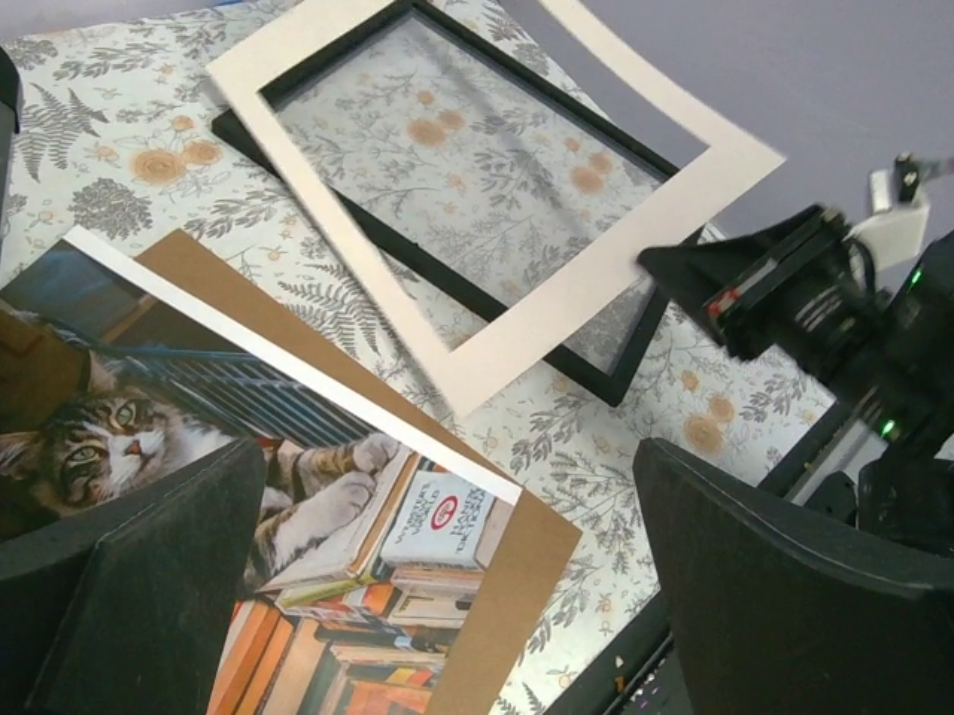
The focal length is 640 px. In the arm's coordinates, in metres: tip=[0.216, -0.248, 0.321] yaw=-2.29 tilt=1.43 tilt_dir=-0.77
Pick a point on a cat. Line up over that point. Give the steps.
Cat: at (114, 438)
Where the gripper would land: (305, 639)
Gap right in the image ≈ -0.140 m
Gap up in the image ≈ 0.117 m
Image right, in the arm's axes = (cos(yaw), sin(yaw)) = (cos(-2.29), sin(-2.29)) = (-0.659, -0.752)
Image up, in the arm's axes = (-sin(yaw), cos(yaw)) = (0.752, -0.659)
Move = gap right × image right + gap up × image up = -0.140 × (-0.659, -0.752) + 0.117 × (0.752, -0.659) = (0.180, 0.028) m
New position = tip + move = (0.216, -0.248) + (0.180, 0.028) = (0.396, -0.220) m
Length of the move = √(0.180² + 0.028²) = 0.182 m
Lined up to begin with (within 0.02 m)? 0.182 ≥ 0.02, so no
